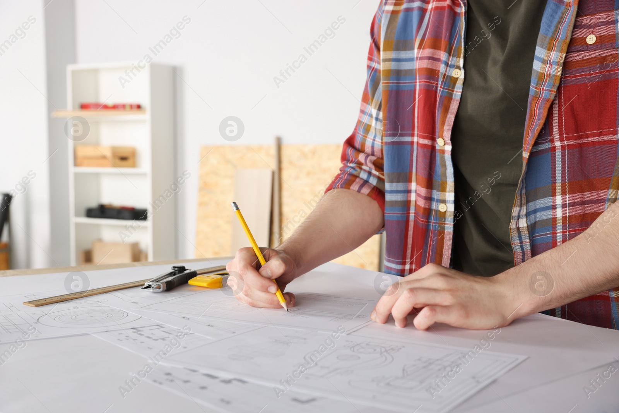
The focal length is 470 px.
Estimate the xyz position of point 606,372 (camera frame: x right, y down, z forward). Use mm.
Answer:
(388, 217, 613)

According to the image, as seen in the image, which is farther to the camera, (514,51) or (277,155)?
(277,155)

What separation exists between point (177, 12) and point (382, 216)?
3243 mm

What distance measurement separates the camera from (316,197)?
312 cm

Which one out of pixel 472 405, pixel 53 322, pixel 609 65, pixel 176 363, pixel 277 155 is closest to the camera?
pixel 472 405

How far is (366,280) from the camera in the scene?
1148 millimetres

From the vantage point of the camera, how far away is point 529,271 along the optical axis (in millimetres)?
813

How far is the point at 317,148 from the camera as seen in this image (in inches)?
125

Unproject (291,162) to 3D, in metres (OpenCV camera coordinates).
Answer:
(-0.12, -0.31, 3.29)

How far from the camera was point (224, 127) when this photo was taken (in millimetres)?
3668

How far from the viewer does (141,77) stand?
4039mm

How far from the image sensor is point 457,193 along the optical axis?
1.23 m

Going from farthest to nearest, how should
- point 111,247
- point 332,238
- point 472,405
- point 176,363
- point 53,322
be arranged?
point 111,247, point 332,238, point 53,322, point 176,363, point 472,405

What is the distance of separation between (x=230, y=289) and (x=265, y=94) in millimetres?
2591

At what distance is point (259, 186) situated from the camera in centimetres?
336

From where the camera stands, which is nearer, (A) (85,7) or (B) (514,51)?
(B) (514,51)

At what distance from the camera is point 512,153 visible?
3.57ft

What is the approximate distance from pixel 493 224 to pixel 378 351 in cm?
60

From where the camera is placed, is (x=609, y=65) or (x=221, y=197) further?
(x=221, y=197)

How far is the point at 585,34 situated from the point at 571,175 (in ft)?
0.97

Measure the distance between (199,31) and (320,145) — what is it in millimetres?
1461

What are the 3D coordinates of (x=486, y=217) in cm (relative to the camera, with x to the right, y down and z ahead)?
(43, 3, 115)

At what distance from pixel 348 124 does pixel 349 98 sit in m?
0.17
